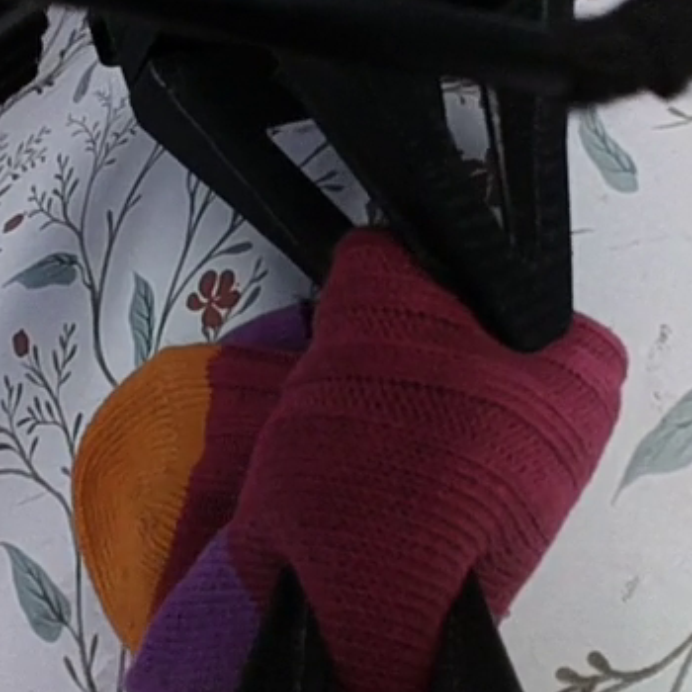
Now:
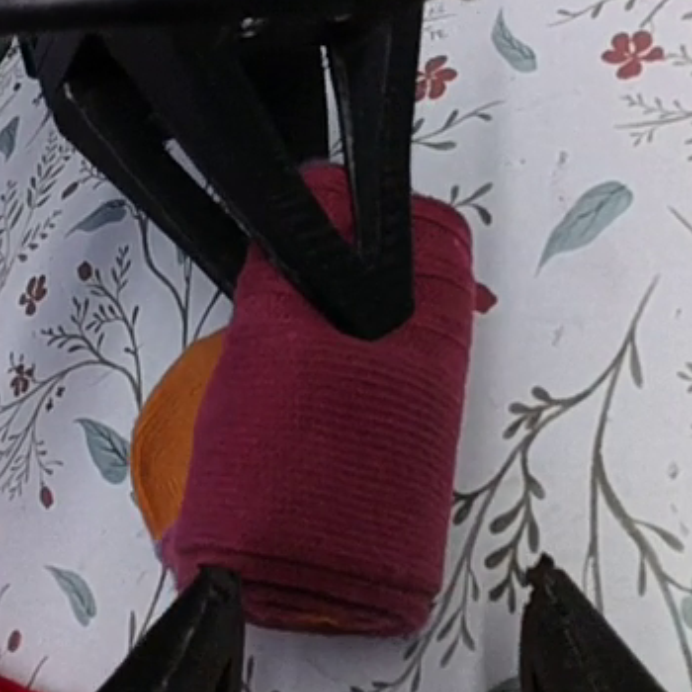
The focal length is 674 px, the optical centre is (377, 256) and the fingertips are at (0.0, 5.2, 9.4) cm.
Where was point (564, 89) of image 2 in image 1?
[671, 229]
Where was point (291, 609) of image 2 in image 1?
out of view
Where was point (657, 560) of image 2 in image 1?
out of view
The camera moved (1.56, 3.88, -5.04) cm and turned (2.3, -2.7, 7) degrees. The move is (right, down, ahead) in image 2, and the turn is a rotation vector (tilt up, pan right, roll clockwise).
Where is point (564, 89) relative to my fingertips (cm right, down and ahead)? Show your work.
Match in image 1: (671, 229)
Lens distortion: noticeable, but triangulation still works here
Without the rotation = (671, 229) rotated by (-2.3, 2.7, -7) degrees = (705, 217)
Shift in x = 705 − 564 = 141 px
Pixels from centre = 705 − 377 = 328 px
Depth = (focal length × move right − pixels from centre × move ahead) / shift = (674 × 1.56 − 328 × (-5.04)) / 141 = (1051.44 − (-1653.12)) / 141 = 2704.56 / 141 = 19.2 cm
Right of the camera ≈ 5.6 cm
Down from the camera ≈ -5.0 cm
From the fingertips = (right, down, depth) − fingertips = (5.6, -5.0, 19.2) − (0.0, 5.2, 9.4) = (5.6, -10.2, 9.8) cm
Between the fingers? no
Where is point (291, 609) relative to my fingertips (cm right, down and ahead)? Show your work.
Match in image 1: out of view, so can't triangulate
Depth by eye ≈ 10.8 cm
Right of the camera ≈ -1.5 cm
Down from the camera ≈ 6.3 cm
From the fingertips = (right, down, depth) − fingertips = (-1.5, 6.3, 10.8) − (0.0, 5.2, 9.4) = (-1.5, 1.1, 1.4) cm
Between the fingers? maybe
